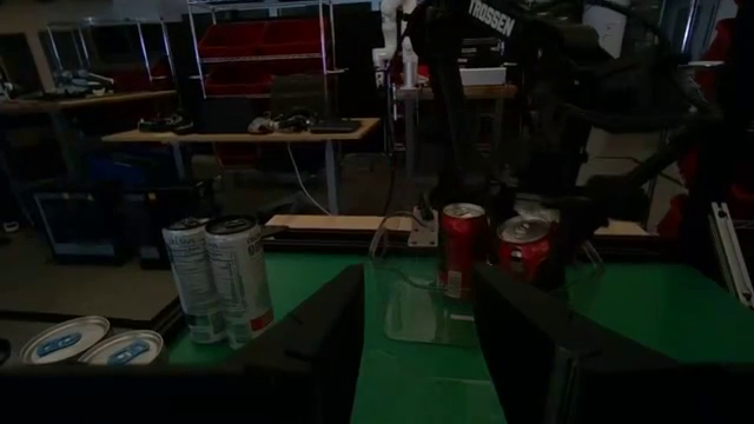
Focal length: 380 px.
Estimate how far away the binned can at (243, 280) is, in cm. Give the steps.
True size ≈ 5.3 cm
Opposite edges: (216, 284), (266, 277)
Size in the image = √((266 - 216)² + (284 - 277)²) = 50 px
Distance = focal length × true size / size in the image = 380 × 5.3 / 50 = 40.3 cm
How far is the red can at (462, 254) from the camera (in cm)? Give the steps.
True size ≈ 12.7 cm
Opposite edges: (462, 297), (464, 203)
Size in the image = √((464 - 462)² + (297 - 203)²) = 94 px
Distance = focal length × true size / size in the image = 380 × 12.7 / 94 = 51.3 cm
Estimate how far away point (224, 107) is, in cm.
258.3
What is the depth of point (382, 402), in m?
0.378
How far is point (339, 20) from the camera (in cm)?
326.1
